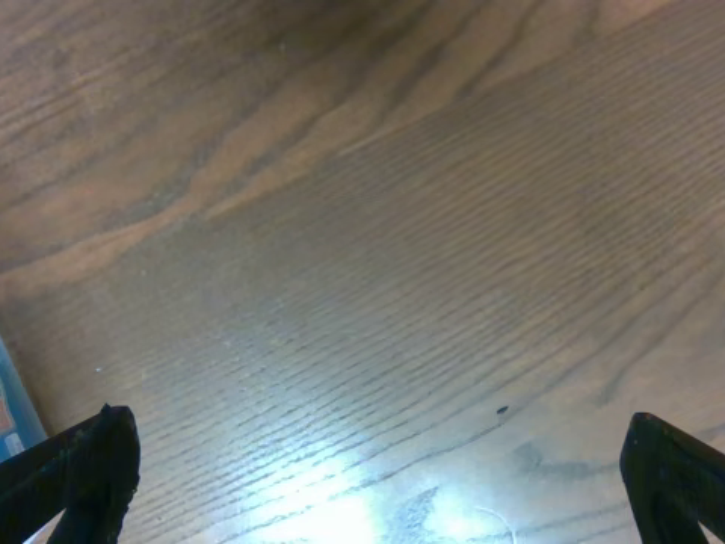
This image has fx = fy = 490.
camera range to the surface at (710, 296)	10.0 inches
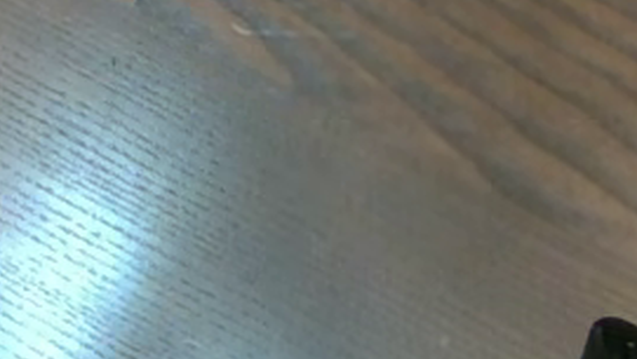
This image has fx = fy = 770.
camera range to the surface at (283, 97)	10.0 inches
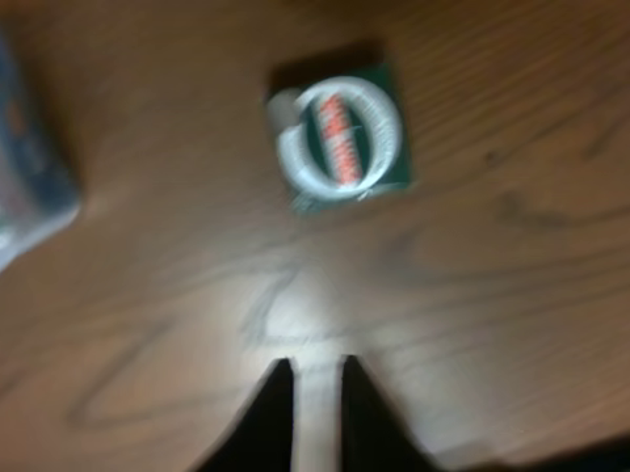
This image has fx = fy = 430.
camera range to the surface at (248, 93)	8.8 inches
